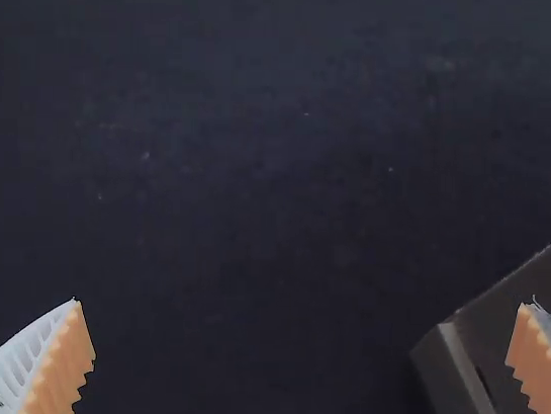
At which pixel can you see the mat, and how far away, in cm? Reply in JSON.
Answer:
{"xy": [259, 125], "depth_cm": 32.4}

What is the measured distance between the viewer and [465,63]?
1.082 feet

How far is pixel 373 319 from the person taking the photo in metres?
0.279

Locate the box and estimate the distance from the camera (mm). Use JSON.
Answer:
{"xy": [481, 357], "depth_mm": 180}

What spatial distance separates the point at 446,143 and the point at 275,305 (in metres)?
0.135

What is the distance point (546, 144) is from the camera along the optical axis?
306mm

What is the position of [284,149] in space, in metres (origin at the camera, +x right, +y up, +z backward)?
(0.005, 0.033, -0.317)

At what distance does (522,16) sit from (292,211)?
0.220m

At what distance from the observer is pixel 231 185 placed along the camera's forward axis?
0.311m

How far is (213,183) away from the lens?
0.312 meters

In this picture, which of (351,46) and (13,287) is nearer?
(13,287)

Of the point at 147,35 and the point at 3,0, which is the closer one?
the point at 147,35

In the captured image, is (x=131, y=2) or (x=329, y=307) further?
(x=131, y=2)

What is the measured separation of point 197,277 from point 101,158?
0.324 ft

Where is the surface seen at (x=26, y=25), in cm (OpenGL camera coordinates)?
(-20.0, 14.5, -37.7)

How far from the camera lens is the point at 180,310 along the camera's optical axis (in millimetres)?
288

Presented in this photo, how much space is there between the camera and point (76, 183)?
1.051ft

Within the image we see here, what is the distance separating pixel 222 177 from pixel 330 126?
0.068 meters

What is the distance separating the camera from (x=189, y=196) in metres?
0.311
